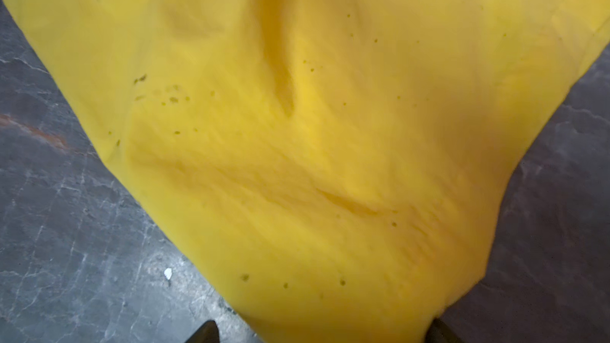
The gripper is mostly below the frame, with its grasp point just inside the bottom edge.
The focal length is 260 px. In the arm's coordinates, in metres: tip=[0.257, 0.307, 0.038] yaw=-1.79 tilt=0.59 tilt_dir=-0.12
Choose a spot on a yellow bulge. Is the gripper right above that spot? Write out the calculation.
Yellow bulge: at (313, 113)
Where the gripper would land: (319, 311)
Offset right in the picture ≈ 0.000 m
Offset up in the picture ≈ 0.084 m
Picture right, in the arm's axes = (cos(yaw), sin(yaw)) = (cos(-1.79), sin(-1.79)) = (-0.217, -0.976)
Picture up, in the arm's axes = (-sin(yaw), cos(yaw)) = (0.976, -0.217)
Move = offset right * picture right + offset up * picture up = 0.000 * (-0.217, -0.976) + 0.084 * (0.976, -0.217) = (0.082, -0.018) m
Goal = tip + move = (0.257, 0.307) + (0.082, -0.018) = (0.339, 0.289) m
Distance to move = sqrt(0.082^2 + (-0.018)^2) = 0.084 m
Lined up (within 0.02 m)? 0.084 >= 0.02, so no
